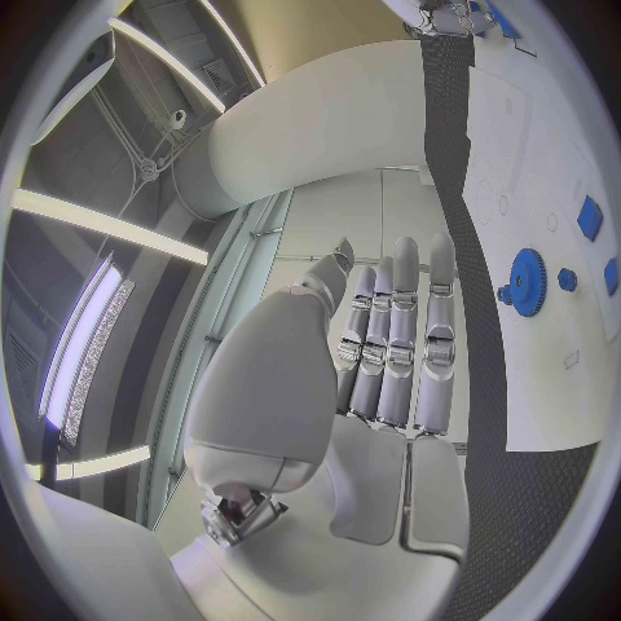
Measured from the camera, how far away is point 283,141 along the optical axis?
116.2 centimetres

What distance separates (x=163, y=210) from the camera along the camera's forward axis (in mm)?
1243

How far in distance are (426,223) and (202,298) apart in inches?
84.91

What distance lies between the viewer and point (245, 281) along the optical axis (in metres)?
1.90

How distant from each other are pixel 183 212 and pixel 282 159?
1.18m

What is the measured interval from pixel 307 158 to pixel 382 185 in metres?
0.87

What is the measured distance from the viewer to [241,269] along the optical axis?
6.545ft

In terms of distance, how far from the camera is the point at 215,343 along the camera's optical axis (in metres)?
1.52

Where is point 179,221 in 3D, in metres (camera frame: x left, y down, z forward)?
(1.421, -0.762, 1.448)

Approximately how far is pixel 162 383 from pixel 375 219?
2.13m

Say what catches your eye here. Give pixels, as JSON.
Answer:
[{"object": "blue gear", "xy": [527, 280]}]

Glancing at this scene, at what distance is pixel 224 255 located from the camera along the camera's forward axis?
1.83 meters

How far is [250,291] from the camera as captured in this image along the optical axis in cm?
180.7

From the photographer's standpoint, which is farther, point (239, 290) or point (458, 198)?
point (239, 290)

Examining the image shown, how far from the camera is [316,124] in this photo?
1038 mm

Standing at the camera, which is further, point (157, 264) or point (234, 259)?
point (234, 259)

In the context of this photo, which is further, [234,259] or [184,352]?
[234,259]

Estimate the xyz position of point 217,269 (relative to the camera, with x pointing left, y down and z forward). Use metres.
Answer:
(1.029, -0.362, 1.716)
